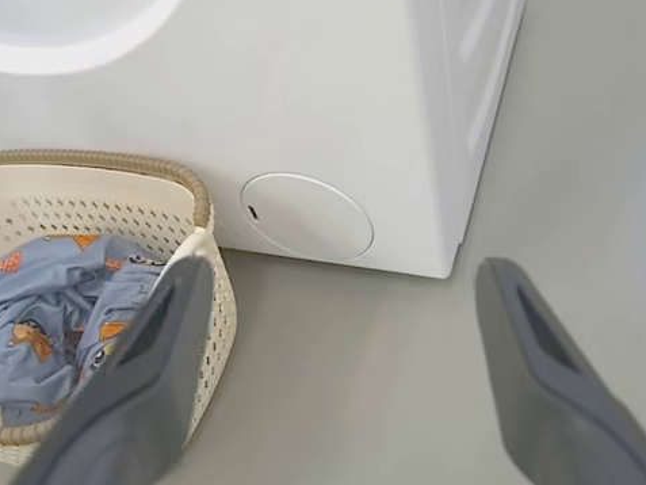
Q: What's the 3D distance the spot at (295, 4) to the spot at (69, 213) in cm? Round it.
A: 32
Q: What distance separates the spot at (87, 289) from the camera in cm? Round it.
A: 52
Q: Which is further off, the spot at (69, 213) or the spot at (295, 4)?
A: spot at (69, 213)
